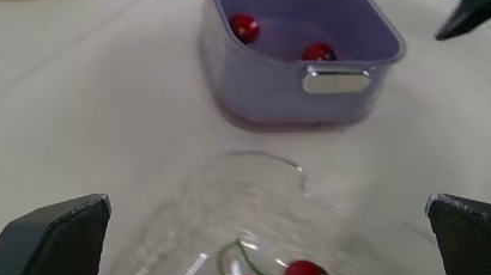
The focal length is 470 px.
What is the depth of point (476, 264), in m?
0.085
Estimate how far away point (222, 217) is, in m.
0.312
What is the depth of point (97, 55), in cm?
40.8
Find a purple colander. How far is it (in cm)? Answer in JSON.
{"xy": [256, 85], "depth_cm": 33.8}
